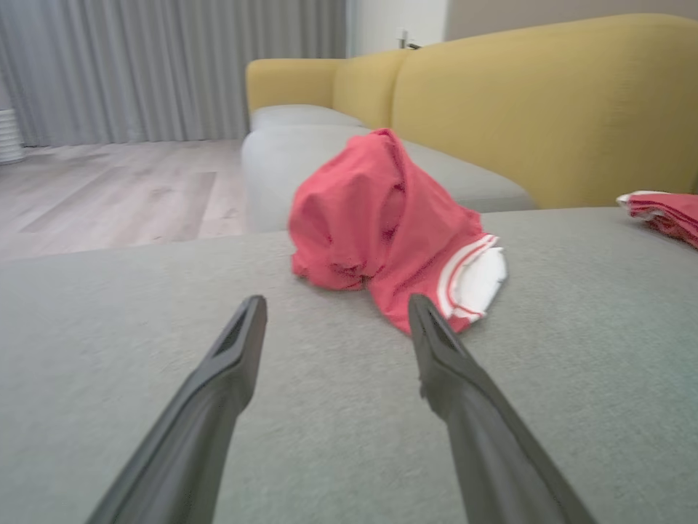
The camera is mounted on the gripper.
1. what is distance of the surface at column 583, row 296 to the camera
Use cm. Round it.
30
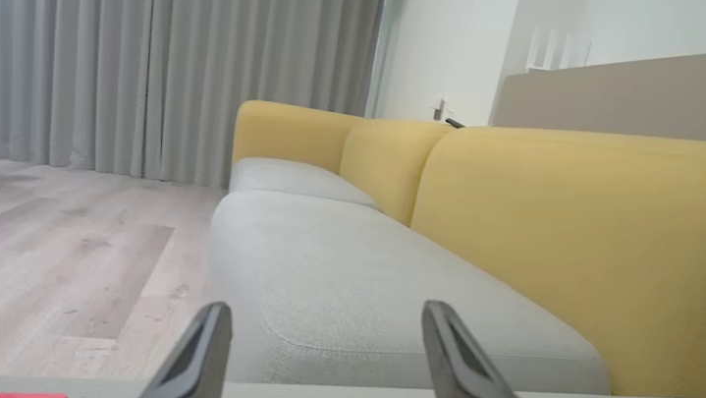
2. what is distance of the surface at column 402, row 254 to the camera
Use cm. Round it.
99
